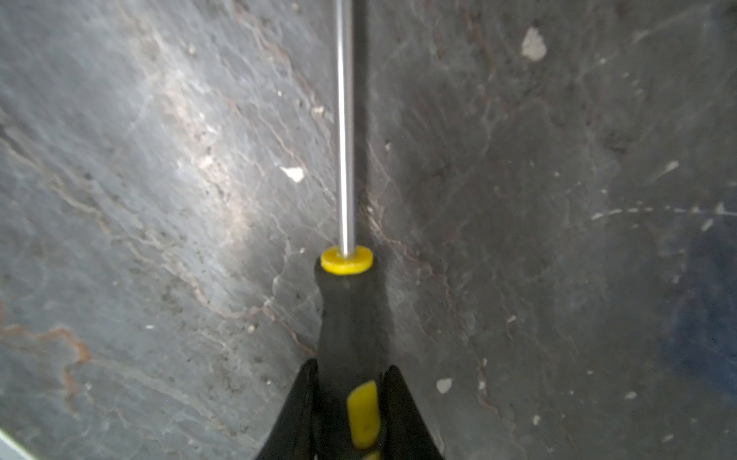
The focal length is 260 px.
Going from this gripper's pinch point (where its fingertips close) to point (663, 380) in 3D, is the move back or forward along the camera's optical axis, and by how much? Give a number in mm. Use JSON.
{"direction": "forward", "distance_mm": 23}

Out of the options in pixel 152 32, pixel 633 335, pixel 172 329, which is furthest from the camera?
pixel 633 335

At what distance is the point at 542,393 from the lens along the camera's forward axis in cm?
11.2

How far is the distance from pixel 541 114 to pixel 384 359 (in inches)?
3.54

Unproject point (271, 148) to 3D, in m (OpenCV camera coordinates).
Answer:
(-0.023, -0.020, 0.068)

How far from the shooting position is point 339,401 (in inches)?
2.85

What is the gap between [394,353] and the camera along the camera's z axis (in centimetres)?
9.6

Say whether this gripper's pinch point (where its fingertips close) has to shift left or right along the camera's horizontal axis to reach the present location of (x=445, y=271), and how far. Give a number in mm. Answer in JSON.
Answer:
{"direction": "right", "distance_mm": 30}

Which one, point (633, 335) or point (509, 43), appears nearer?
point (509, 43)

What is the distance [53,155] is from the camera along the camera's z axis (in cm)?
6.4

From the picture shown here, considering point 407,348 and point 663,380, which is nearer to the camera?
point 407,348

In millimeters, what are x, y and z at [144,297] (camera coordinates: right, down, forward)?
(-65, 20, 78)

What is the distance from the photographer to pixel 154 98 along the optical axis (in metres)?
0.06

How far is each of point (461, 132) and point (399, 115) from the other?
0.061 feet

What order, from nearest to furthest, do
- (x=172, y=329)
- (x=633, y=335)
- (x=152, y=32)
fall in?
(x=152, y=32)
(x=172, y=329)
(x=633, y=335)

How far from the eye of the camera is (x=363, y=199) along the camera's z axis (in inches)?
2.96

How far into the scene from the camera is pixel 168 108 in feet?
0.21

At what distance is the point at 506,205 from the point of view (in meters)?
0.08

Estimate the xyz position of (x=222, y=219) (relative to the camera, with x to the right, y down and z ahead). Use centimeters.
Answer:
(-3.8, -0.2, 7.3)

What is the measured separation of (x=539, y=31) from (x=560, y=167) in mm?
36

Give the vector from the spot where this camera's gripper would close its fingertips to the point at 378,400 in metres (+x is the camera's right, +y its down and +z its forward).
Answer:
(0.007, -0.002, -0.018)

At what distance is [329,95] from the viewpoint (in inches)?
2.58

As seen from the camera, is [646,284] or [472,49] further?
[646,284]

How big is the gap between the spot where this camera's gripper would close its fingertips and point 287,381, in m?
0.03

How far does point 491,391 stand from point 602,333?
1.93 inches

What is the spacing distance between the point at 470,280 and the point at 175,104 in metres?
0.10
